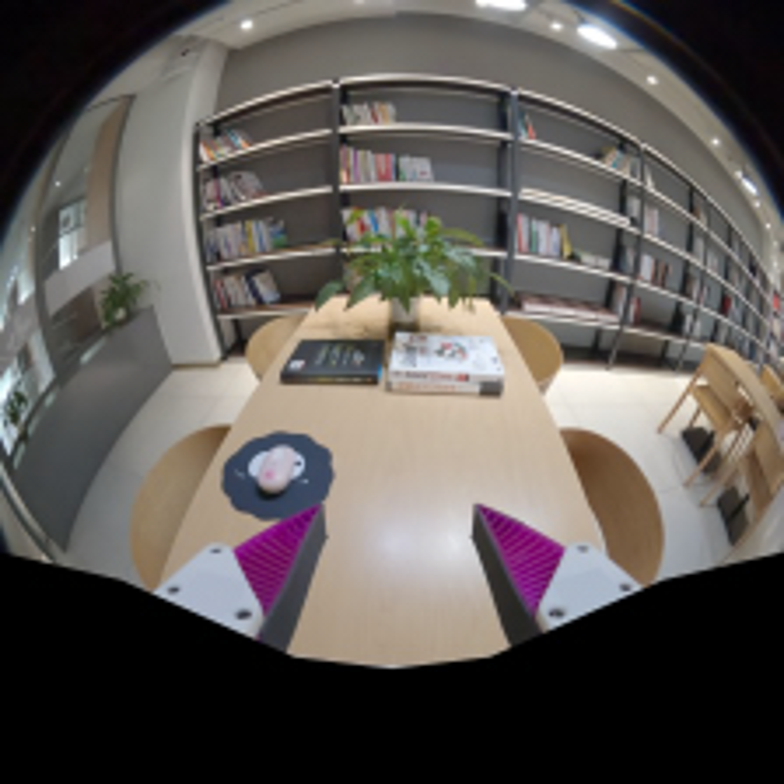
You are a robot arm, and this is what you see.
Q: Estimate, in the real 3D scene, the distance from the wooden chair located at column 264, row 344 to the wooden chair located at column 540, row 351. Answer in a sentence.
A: The wooden chair located at column 264, row 344 and the wooden chair located at column 540, row 351 are 100.5 cm apart.
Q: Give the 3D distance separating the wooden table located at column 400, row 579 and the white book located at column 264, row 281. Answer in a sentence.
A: In the real scene, the wooden table located at column 400, row 579 and the white book located at column 264, row 281 are separated by 230.4 cm, point to point.
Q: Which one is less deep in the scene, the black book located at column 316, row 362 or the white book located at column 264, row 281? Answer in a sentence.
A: Between the black book located at column 316, row 362 and the white book located at column 264, row 281, the lens is nearest to the black book.
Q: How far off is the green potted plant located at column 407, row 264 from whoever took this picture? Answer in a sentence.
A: The range from the camera to the green potted plant located at column 407, row 264 is 69.7 cm.
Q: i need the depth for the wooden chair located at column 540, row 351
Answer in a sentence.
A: The distance from the camera to the wooden chair located at column 540, row 351 is 100.5 cm.
